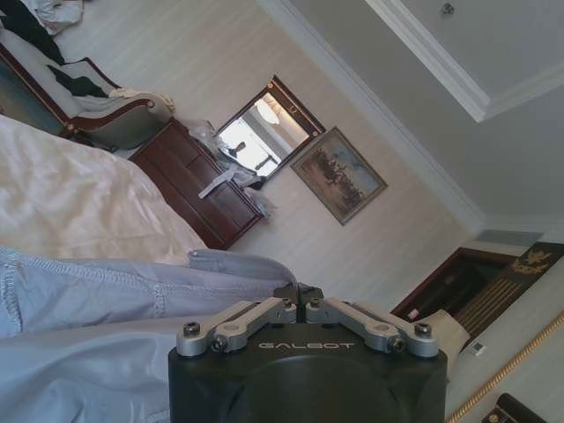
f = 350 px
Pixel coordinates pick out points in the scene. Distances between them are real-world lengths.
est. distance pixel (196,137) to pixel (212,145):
0.16 metres
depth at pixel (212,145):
3.07 metres
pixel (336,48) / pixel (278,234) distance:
1.93 metres
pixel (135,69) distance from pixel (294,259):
2.51 metres
